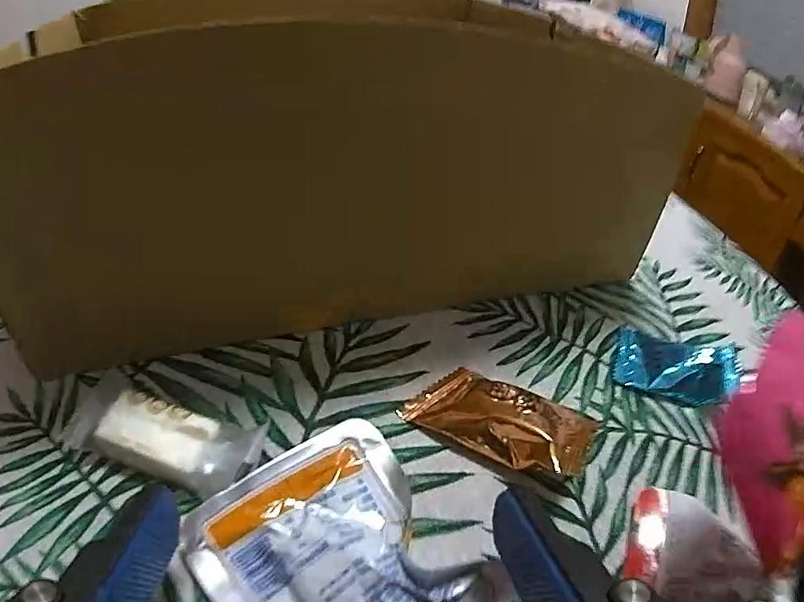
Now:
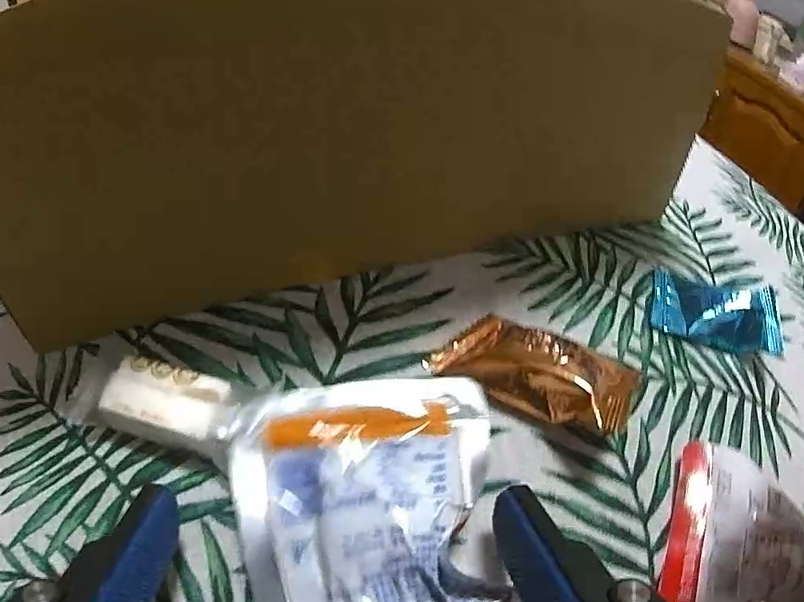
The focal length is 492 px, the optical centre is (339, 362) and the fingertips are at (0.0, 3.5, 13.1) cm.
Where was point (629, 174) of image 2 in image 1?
[598, 238]
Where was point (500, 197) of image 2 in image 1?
[476, 259]
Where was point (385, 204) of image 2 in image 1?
[369, 262]
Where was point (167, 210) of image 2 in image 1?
[171, 257]
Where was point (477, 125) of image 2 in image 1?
[457, 193]
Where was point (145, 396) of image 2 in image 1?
[139, 429]
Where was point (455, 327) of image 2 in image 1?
[429, 379]
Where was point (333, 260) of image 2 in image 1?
[318, 311]
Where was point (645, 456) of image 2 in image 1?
[602, 501]
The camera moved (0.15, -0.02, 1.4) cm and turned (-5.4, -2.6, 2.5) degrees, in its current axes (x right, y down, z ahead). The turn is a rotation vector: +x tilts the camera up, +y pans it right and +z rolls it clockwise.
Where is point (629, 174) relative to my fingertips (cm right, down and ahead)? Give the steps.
Same point in image 1: (598, 238)
Lens distortion: too large to triangulate
Depth ≈ 18.4 cm
Right of the camera ≈ 13.2 cm
Down from the camera ≈ -8.6 cm
Offset = (right, down, depth) − fingertips = (13.2, -8.6, 18.4) − (0.0, 3.5, 13.1) = (13.2, -12.1, 5.3) cm
If I closed now, would that point be between the fingertips? no
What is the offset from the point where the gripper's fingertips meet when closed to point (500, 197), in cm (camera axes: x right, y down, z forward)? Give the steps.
Same point in image 1: (476, 259)
Lens distortion: too large to triangulate
Depth ≈ 17.6 cm
Right of the camera ≈ 6.2 cm
Down from the camera ≈ -6.4 cm
Offset = (right, down, depth) − fingertips = (6.2, -6.4, 17.6) − (0.0, 3.5, 13.1) = (6.2, -9.9, 4.5) cm
If I closed now, would that point be between the fingertips? no
